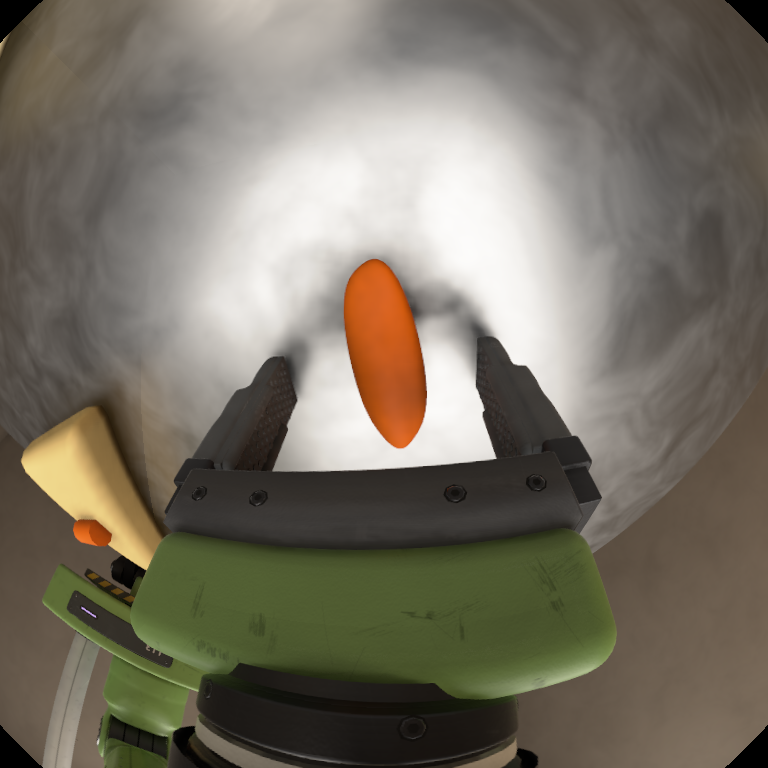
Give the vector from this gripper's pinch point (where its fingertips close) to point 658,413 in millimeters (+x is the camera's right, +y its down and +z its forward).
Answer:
(204, 29, 11)

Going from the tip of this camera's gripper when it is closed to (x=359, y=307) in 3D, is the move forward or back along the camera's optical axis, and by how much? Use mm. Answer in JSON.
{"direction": "back", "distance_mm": 35}

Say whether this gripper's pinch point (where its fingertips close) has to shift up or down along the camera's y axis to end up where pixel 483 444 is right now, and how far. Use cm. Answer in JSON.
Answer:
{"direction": "down", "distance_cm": 4.4}

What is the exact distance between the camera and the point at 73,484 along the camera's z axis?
15.6 centimetres

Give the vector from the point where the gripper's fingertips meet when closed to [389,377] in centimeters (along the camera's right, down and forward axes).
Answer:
(0.4, 0.4, -2.3)

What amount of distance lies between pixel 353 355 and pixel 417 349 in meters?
0.027

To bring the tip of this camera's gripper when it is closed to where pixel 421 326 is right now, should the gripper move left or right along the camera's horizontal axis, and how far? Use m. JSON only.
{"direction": "right", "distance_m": 0.019}

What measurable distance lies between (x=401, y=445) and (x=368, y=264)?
0.091m

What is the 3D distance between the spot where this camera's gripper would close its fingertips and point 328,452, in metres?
0.068

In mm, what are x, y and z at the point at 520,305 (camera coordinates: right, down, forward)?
(64, -37, 132)

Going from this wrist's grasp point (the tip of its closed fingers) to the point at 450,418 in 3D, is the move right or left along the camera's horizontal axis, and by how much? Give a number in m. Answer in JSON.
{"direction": "right", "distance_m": 0.038}

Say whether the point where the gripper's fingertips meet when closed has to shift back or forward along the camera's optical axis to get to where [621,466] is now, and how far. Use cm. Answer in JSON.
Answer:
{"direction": "forward", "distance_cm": 4.1}

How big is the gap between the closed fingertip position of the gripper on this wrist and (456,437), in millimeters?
63

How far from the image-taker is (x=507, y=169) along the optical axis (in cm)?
9.9

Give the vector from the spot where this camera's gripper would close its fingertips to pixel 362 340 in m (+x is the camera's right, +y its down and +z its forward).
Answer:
(-0.007, -0.011, -0.029)

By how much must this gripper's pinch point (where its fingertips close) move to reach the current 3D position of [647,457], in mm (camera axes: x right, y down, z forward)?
(224, 69, 37)

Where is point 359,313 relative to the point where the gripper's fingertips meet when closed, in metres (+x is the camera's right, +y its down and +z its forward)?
(-0.008, -0.021, -0.034)

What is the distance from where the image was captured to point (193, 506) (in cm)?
6.1

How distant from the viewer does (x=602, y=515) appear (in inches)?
9.21

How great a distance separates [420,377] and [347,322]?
0.040 m
